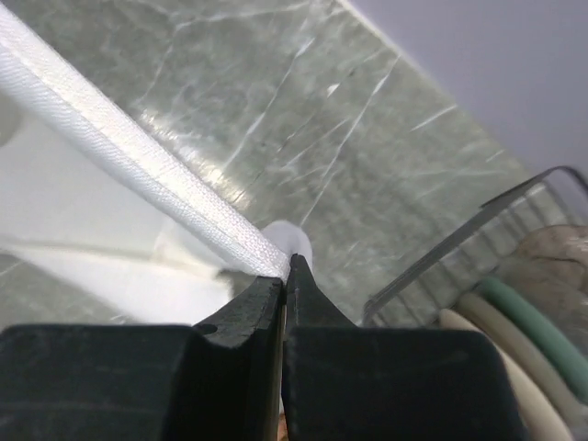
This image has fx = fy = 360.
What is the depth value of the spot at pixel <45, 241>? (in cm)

38.2 centimetres

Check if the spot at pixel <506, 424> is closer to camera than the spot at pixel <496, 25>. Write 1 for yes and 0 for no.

1

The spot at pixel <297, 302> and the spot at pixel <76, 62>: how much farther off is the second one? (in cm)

30.5 centimetres

